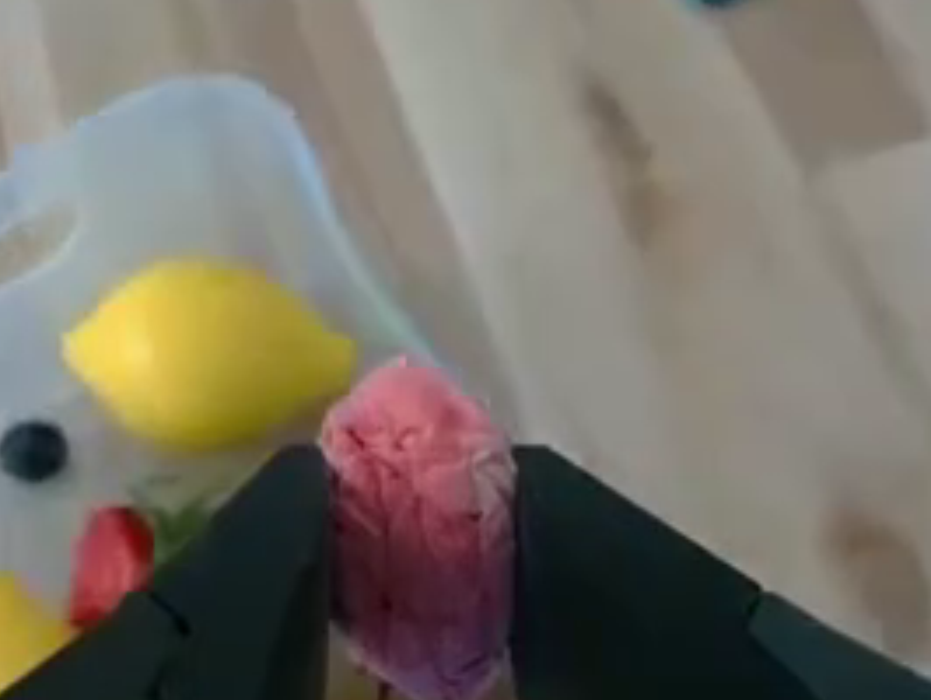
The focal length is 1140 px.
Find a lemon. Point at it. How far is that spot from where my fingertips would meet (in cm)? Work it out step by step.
Where the fingertips would meet: pixel (436, 507), depth ≈ 11.0 cm
Lemon: pixel (208, 355), depth ≈ 23.6 cm
Ahead = object depth − fingertip depth = 23.6 − 11.0 = 12.6 cm
Right of the fingertips ≈ -3.6 cm
Down from the fingertips ≈ -0.9 cm
Total distance = √(ahead² + right² + down²) = √(12.6² + (-3.6)² + (-0.9)²) = 13.1 cm
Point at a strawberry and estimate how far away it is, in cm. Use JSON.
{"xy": [117, 544], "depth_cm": 22.9}
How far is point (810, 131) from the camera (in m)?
0.292
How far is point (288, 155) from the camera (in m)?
0.295
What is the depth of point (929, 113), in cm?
29.3
